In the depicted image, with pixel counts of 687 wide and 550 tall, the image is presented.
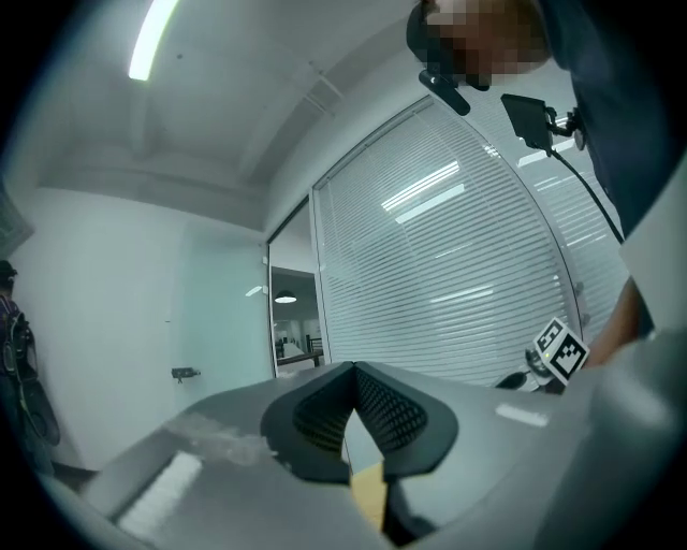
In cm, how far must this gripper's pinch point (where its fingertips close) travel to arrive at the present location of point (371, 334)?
64.3

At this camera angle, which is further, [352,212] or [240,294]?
[240,294]

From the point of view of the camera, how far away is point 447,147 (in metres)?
0.53

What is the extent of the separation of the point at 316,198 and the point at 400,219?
0.72 m

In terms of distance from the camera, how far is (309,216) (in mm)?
1155

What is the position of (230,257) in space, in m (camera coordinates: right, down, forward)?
(-1.218, -0.224, 1.470)

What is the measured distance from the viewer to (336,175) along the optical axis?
0.99m

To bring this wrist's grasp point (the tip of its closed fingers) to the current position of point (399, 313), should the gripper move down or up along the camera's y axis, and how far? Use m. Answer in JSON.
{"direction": "down", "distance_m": 0.089}

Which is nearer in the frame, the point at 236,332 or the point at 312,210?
the point at 312,210

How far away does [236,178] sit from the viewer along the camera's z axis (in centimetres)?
178.0

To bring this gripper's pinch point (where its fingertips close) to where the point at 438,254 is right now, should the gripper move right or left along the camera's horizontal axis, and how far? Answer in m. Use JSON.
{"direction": "right", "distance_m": 0.335}

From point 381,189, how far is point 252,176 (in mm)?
2144

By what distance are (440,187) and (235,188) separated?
7.846 feet

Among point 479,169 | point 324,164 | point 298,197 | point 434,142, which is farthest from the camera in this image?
point 298,197

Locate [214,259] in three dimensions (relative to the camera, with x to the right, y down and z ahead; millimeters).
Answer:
(-1321, -192, 1341)

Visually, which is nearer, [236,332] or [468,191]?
[468,191]

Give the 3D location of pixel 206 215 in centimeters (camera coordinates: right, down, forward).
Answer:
(-157.1, -70.9, 141.1)

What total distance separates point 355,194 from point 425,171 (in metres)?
0.40

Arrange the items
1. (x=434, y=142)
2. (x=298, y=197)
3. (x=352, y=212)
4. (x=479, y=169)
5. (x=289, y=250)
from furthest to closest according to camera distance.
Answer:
(x=289, y=250) > (x=298, y=197) > (x=352, y=212) > (x=434, y=142) > (x=479, y=169)

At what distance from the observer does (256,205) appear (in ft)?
6.24

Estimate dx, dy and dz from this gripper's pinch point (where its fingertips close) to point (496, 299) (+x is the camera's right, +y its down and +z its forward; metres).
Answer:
(0.472, 0.013, 0.301)

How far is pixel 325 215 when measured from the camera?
1.02 m

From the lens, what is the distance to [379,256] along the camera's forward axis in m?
0.74

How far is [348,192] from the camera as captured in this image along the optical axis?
0.91 meters

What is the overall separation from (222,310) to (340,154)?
1.63 metres

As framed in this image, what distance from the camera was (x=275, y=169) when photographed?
5.823 feet

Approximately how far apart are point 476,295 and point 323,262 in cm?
78.7
